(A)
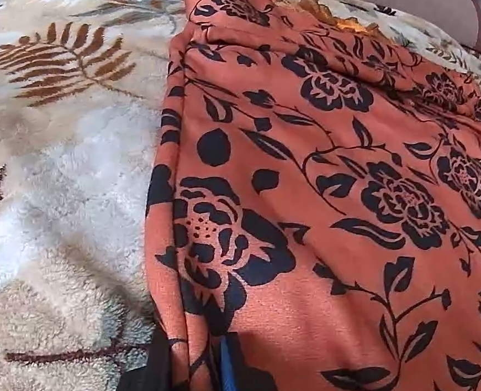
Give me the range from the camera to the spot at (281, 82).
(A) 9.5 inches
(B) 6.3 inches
A
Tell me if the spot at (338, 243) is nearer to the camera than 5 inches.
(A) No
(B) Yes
A
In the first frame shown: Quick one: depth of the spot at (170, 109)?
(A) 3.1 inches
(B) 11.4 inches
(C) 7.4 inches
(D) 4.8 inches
C
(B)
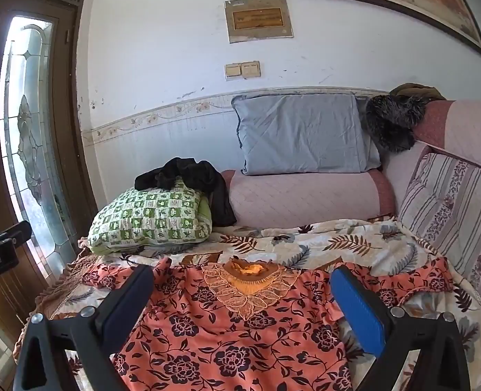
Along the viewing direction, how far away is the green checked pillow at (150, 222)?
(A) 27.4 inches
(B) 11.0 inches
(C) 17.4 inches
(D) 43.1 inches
A
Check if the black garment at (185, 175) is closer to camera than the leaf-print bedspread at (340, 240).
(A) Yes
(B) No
B
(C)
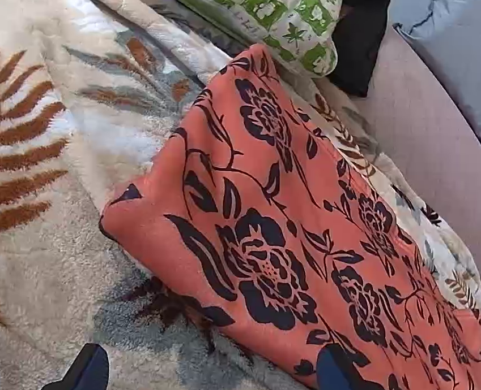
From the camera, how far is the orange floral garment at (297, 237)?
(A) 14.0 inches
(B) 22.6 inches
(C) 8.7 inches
C
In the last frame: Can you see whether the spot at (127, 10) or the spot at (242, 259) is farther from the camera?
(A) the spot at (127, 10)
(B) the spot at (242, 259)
A
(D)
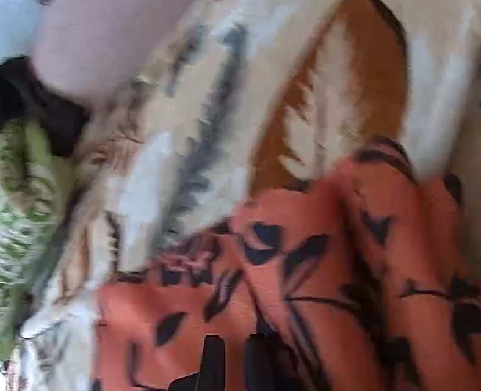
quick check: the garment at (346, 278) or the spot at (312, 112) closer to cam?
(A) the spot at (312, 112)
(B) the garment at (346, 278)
B
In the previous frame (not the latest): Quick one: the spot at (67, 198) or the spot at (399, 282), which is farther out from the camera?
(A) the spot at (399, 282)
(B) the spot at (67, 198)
A
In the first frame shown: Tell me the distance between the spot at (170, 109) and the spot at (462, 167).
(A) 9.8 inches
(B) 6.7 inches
A
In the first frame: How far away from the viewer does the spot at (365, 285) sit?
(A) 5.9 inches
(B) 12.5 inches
A
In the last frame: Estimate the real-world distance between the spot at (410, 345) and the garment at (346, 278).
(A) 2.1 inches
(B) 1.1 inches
B
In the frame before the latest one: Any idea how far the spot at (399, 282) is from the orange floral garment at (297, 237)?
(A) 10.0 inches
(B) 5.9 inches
B
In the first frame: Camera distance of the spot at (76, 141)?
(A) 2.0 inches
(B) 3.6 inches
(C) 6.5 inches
C
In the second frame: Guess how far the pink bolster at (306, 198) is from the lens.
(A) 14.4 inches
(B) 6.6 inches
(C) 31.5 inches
C
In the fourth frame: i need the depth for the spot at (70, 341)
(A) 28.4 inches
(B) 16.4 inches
B
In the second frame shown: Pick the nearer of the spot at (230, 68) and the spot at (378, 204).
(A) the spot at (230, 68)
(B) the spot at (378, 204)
B
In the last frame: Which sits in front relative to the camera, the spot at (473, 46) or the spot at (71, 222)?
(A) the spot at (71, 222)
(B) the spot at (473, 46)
B
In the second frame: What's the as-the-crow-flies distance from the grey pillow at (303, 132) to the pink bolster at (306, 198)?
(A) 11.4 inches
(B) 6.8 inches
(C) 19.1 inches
A
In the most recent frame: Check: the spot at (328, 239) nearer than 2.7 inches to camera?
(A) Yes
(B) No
B
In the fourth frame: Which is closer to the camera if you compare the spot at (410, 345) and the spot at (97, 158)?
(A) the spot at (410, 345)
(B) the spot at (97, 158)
A
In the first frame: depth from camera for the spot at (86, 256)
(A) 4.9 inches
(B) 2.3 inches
A
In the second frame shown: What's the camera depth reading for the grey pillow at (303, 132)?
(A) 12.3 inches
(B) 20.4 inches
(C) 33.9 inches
C
